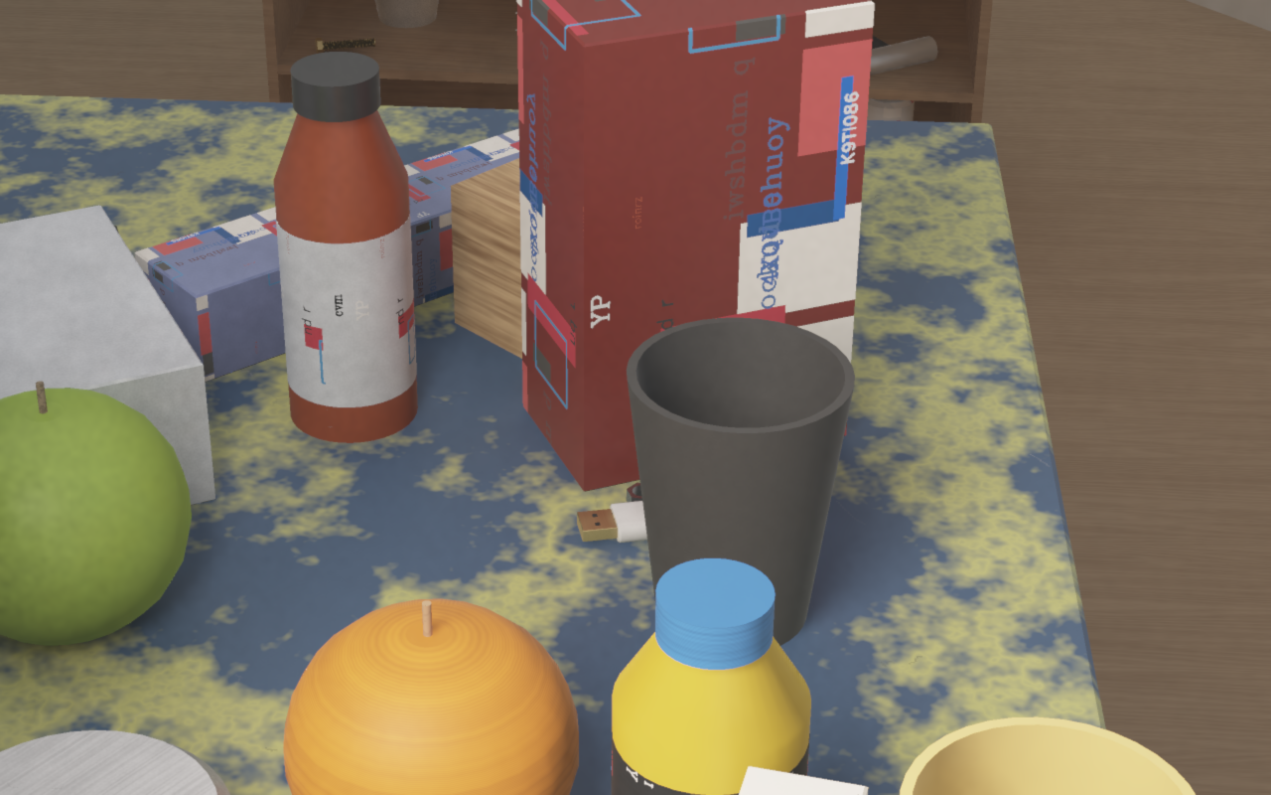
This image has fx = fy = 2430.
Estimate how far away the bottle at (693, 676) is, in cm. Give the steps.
True size ~ 4.7 cm
Edges: (619, 676), (801, 676)
Size in pixels = 801 - 619 = 182 px
Distance from the camera = focal length * true size / size in pixels = 2430 * 4.7 / 182 = 62.8 cm
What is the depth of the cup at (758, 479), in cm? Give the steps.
True size ~ 6.1 cm
Edges: (637, 454), (831, 494)
Size in pixels = sqrt((831 - 637)**2 + (494 - 454)**2) = 198 px
Distance from the camera = focal length * true size / size in pixels = 2430 * 6.1 / 198 = 74.9 cm
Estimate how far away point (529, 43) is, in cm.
81.2
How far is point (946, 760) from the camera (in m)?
0.608
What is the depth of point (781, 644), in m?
0.775
